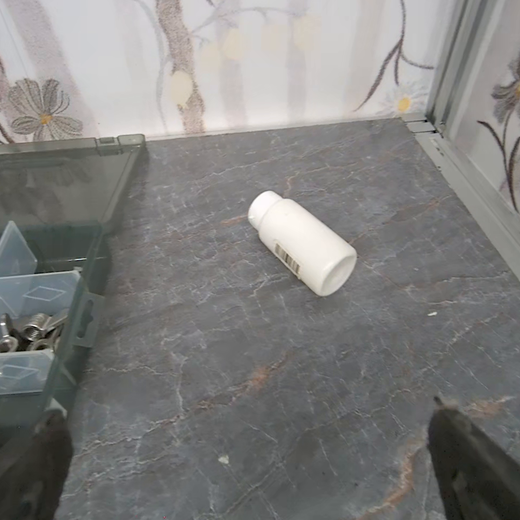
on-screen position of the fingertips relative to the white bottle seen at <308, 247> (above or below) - Below.
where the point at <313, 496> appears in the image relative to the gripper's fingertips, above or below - Below.
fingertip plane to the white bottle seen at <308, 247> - 21.7cm.
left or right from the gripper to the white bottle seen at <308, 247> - Right.
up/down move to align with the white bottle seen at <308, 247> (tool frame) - 7.1cm down.
